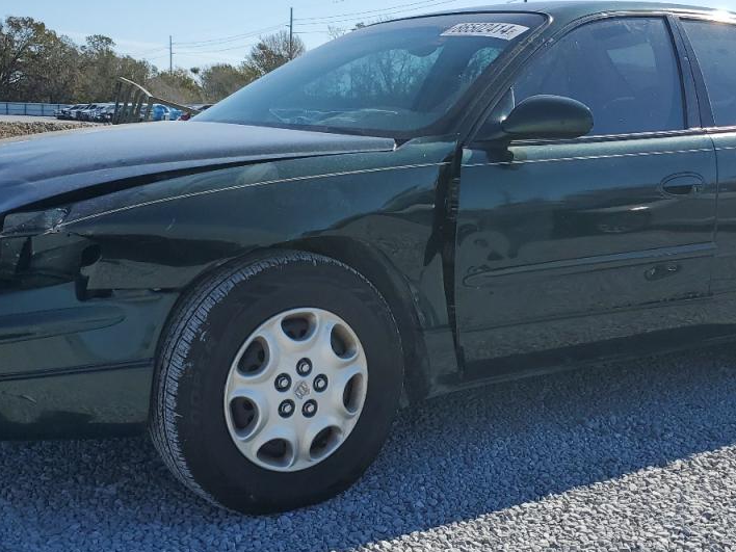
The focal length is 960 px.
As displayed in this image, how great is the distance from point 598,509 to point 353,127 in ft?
4.79

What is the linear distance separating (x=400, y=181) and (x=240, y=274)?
0.59m

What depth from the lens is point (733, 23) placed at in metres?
4.06

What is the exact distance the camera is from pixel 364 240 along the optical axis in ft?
9.36

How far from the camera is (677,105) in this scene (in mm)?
3679

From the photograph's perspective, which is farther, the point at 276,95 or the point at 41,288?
the point at 276,95

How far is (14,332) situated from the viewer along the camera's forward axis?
2.43 meters

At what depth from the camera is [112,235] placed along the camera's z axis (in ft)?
8.19

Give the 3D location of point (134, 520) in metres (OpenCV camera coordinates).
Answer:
(-0.66, 0.69, 2.75)

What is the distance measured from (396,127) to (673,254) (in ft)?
3.77

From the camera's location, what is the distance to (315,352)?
2.77 meters

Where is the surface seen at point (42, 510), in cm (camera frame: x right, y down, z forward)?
(-93, 67, 280)

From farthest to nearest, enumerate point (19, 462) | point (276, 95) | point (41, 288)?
1. point (276, 95)
2. point (19, 462)
3. point (41, 288)

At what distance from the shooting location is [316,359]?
9.10 feet

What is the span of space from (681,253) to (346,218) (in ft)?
4.63

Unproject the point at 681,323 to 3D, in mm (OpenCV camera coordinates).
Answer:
(1187, 180, 3618)

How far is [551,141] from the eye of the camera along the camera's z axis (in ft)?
10.7

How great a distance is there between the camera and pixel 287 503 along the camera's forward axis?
2782mm

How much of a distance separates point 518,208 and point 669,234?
73 cm

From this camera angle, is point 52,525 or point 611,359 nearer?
point 52,525

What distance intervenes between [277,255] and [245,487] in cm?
65

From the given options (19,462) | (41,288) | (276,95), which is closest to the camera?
(41,288)
